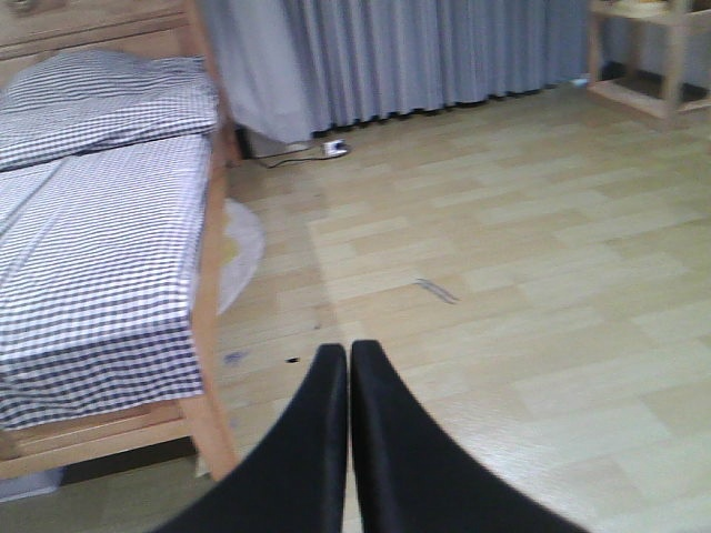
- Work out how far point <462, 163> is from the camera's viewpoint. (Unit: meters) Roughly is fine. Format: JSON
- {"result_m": 2.6}
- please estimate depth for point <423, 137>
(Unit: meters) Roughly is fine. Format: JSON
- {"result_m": 3.0}
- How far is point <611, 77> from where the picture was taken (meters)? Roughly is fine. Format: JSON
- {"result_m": 3.2}
